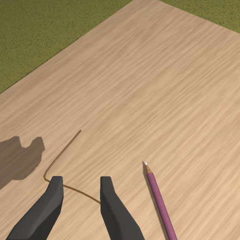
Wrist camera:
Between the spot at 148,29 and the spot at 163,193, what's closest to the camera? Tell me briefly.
It's the spot at 163,193.
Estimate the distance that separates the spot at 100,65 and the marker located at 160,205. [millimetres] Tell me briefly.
Looks like 355mm.
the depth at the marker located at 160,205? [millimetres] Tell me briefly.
Approximately 335mm.
